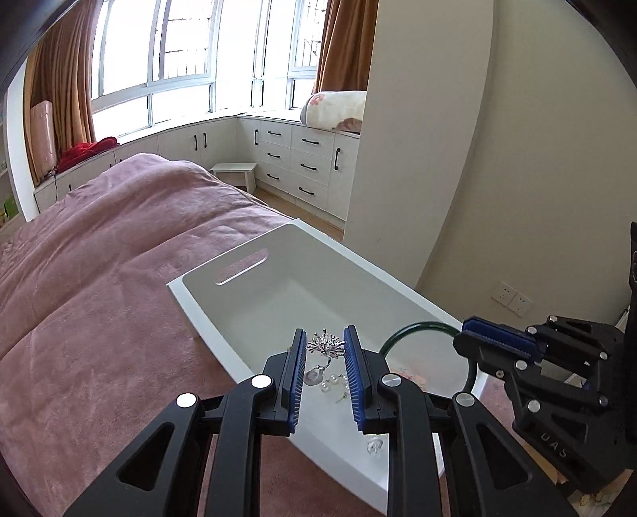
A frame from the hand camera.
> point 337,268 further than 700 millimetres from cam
no
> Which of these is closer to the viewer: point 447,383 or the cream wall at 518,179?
point 447,383
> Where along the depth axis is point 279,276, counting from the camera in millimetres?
approx. 347 millimetres
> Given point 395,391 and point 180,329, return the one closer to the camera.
point 395,391
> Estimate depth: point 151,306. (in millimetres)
approx. 302 millimetres
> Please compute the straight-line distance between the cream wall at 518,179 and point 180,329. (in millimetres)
approx. 961 millimetres
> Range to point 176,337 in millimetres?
approx. 271 millimetres
